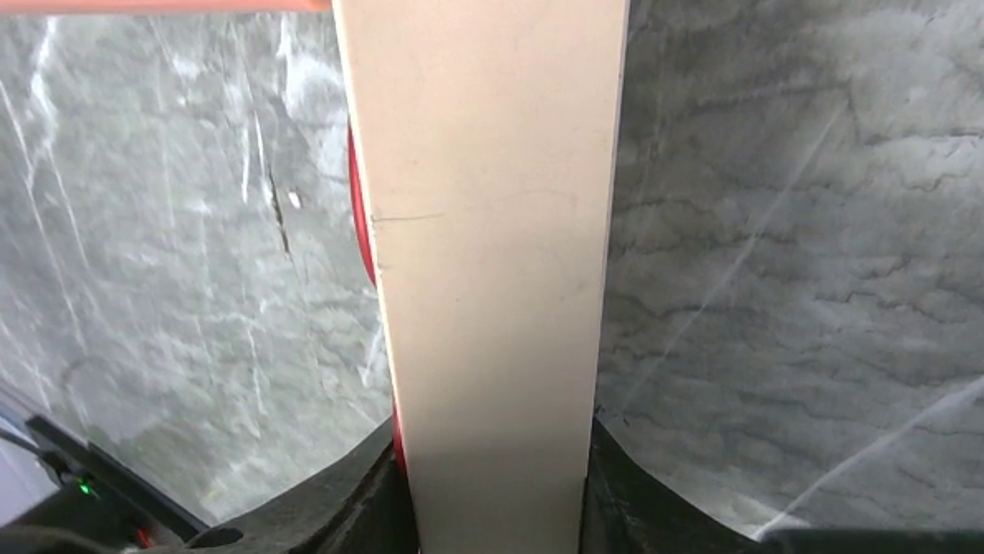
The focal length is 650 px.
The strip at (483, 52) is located 9.7 cm from the end effector's fingertips.
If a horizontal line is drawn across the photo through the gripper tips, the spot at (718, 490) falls below it.
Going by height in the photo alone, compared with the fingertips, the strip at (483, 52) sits higher.
